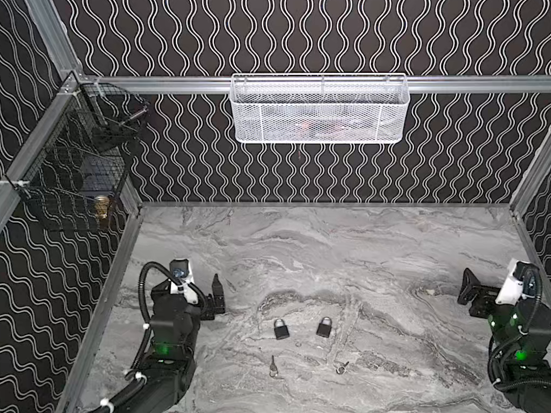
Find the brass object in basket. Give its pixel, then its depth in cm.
(102, 202), 82.0 cm
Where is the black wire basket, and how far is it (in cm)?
(80, 170), 92.0 cm
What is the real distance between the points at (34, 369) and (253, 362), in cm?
44.2
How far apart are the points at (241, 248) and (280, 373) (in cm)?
37.6
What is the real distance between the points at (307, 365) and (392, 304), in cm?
26.8
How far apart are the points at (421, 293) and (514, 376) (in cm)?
40.0
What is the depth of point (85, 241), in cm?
100.5
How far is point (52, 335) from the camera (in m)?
0.869
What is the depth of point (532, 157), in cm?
112.6
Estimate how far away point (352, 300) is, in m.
1.019
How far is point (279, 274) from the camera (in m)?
1.069
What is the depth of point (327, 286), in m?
1.055
